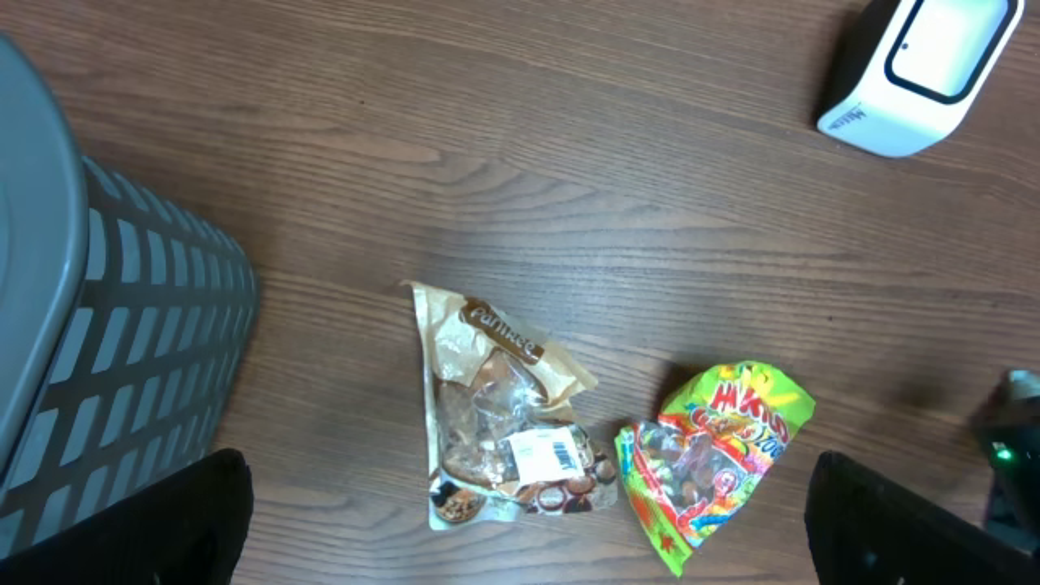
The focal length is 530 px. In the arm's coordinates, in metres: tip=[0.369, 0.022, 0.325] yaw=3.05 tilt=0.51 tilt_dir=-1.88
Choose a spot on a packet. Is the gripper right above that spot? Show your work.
Packet: pixel (699, 455)
Where the gripper would land: (472, 353)
Error right in the picture ≈ 0.173 m
Error up in the picture ≈ -0.076 m
Picture right, in the arm's axes = (cos(yaw), sin(yaw)) = (cos(3.05), sin(3.05)) = (-0.996, 0.091)
Picture up, in the arm's axes = (-sin(yaw), cos(yaw)) = (-0.091, -0.996)
Move = error right × picture right + error up × picture up = 0.173 × (-0.996, 0.091) + (-0.076) × (-0.091, -0.996) = (-0.165, 0.091) m
Target = tip + move = (0.369, 0.022) + (-0.165, 0.091) = (0.204, 0.113) m
Length of the move = √((-0.165)² + 0.091²) = 0.188 m
Lined up (within 0.02 m)? 0.188 ≥ 0.02, so no
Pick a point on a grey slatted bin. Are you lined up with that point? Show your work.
Grey slatted bin: pixel (127, 281)
Where the gripper would land: (472, 353)
Error right in the picture ≈ -0.143 m
Error up in the picture ≈ 0.041 m
Picture right, in the arm's axes = (cos(yaw), sin(yaw)) = (cos(3.05), sin(3.05)) = (-0.996, 0.091)
Picture up, in the arm's axes = (-sin(yaw), cos(yaw)) = (-0.091, -0.996)
Move = error right × picture right + error up × picture up = -0.143 × (-0.996, 0.091) + 0.041 × (-0.091, -0.996) = (0.139, -0.054) m
Target = tip + move = (0.369, 0.022) + (0.139, -0.054) = (0.508, -0.032) m
Length of the move = √(0.139² + (-0.054)²) = 0.149 m
Lined up (within 0.02 m)? 0.149 ≥ 0.02, so no
